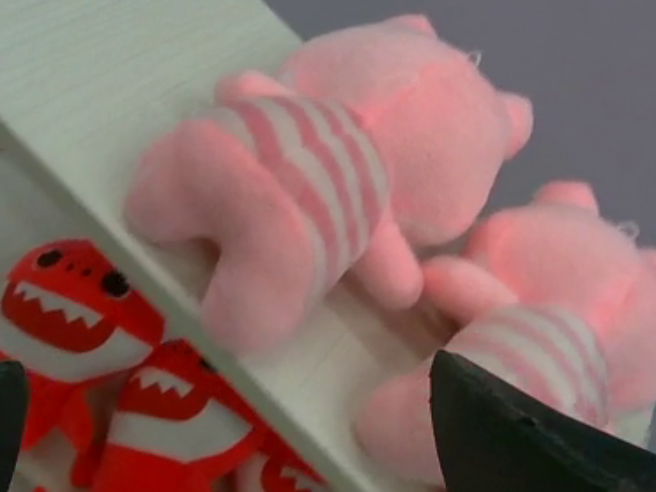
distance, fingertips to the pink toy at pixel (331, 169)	13.7 centimeters
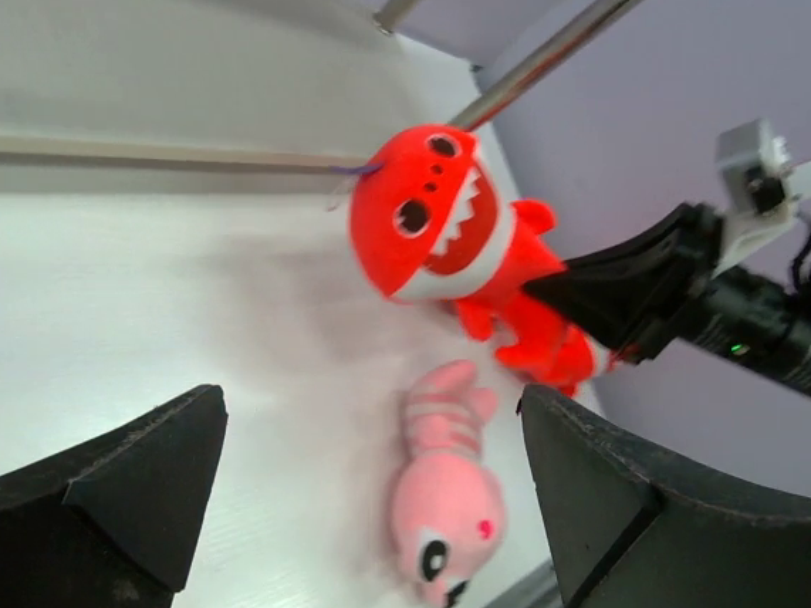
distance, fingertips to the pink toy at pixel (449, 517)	29.0 centimeters
